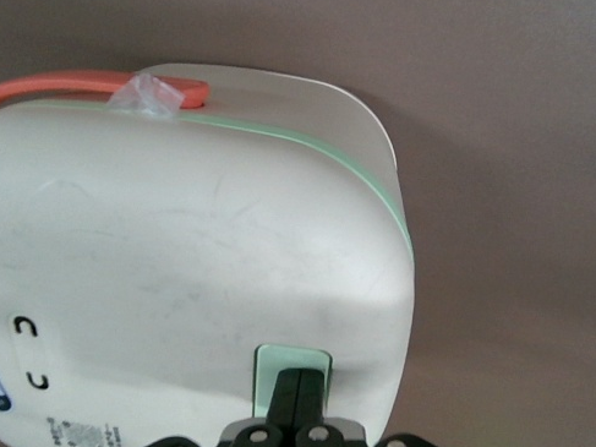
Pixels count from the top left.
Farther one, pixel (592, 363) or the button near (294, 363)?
pixel (592, 363)
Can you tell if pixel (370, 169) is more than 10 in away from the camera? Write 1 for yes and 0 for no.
0
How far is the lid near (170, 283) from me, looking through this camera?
5.9 in
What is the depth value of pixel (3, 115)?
6.1 in
